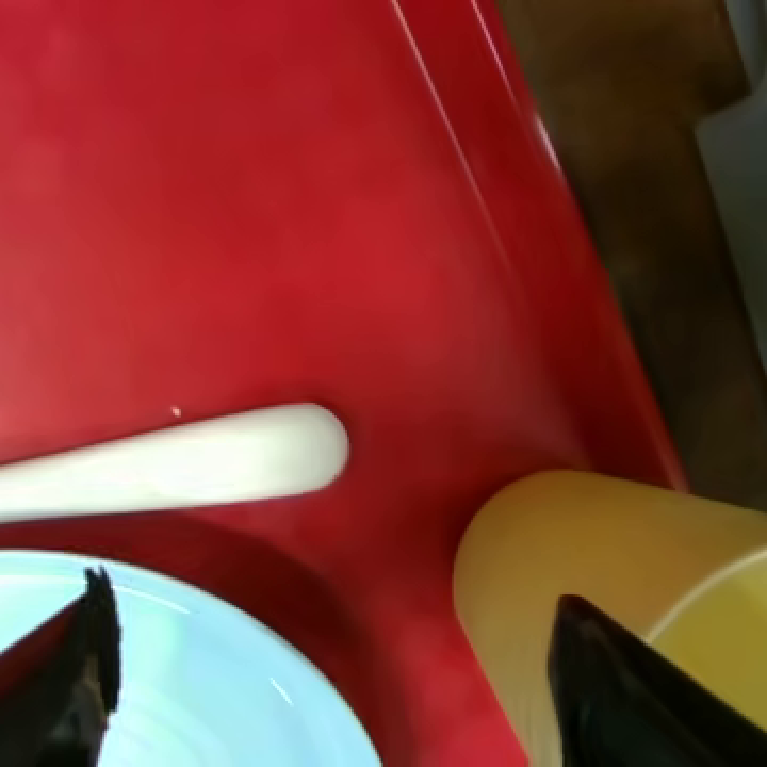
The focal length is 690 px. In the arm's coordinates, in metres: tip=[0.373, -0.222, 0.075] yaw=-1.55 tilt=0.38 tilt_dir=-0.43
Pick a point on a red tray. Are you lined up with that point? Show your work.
Red tray: at (50, 222)
Where the gripper would land: (281, 491)
Error right in the image ≈ -0.052 m
Error up in the image ≈ 0.062 m
Image right, in the arm's axes = (cos(yaw), sin(yaw)) = (cos(-1.55), sin(-1.55)) = (0.021, -1.000)
Image up, in the arm's axes = (-sin(yaw), cos(yaw)) = (1.000, 0.021)
Move = error right · image right + error up · image up = -0.052 · (0.021, -1.000) + 0.062 · (1.000, 0.021) = (0.061, 0.053) m
Goal = tip + move = (0.373, -0.222) + (0.061, 0.053) = (0.434, -0.169) m
Length of the move = √(0.061² + 0.053²) = 0.081 m
Lined up (within 0.02 m)? 0.081 ≥ 0.02, so no
